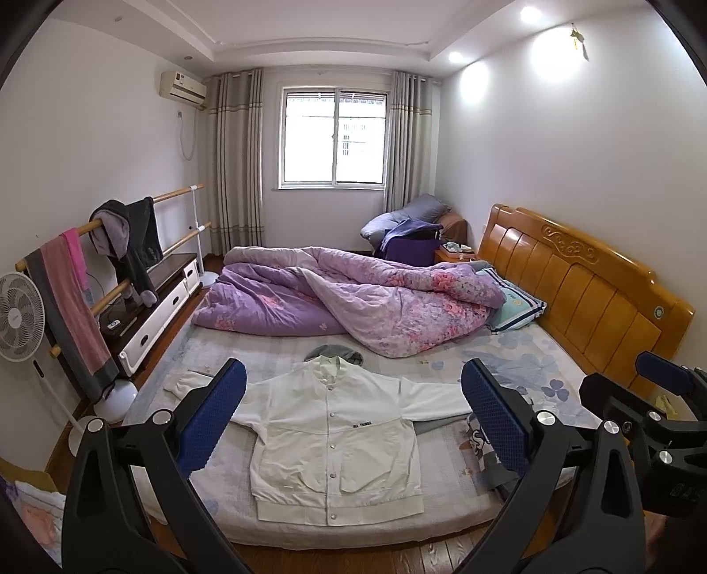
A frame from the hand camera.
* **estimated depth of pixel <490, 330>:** 1.33 m
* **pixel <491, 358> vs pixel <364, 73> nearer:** Pixel <491, 358>
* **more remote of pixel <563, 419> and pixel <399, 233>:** Pixel <399, 233>
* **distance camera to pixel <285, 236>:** 3.44 m
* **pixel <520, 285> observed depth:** 1.54 m
